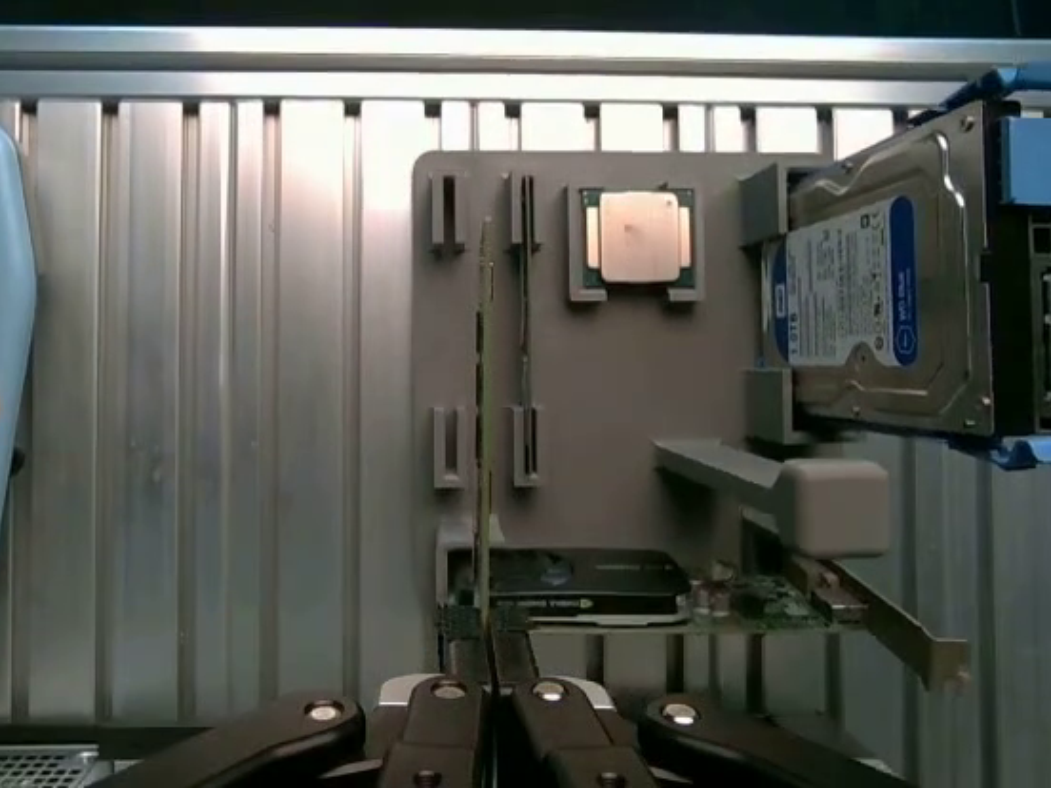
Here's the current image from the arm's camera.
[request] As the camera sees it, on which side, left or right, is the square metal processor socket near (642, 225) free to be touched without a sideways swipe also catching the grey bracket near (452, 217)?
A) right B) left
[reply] A)
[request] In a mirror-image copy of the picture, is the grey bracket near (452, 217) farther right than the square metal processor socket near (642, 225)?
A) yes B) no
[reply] A)
